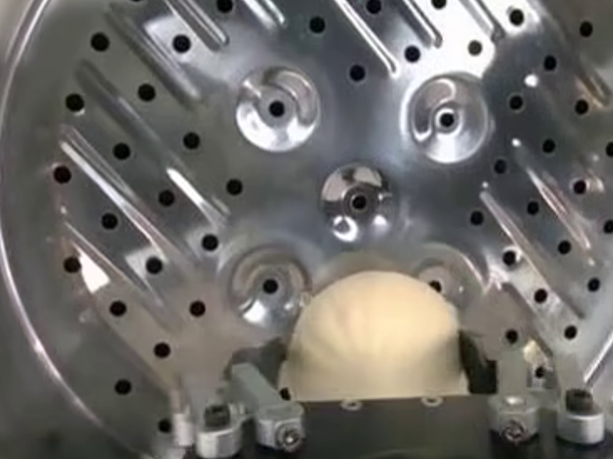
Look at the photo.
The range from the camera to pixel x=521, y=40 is 22 centimeters.
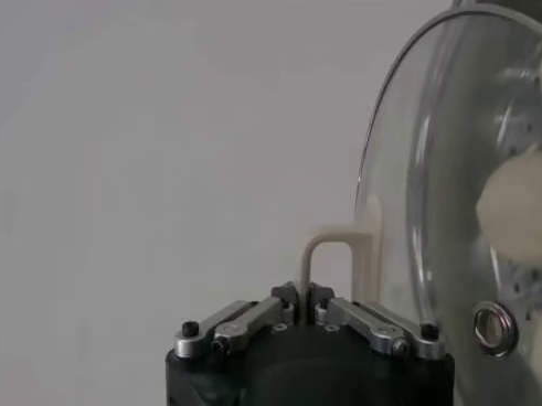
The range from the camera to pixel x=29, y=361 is 54 centimeters.
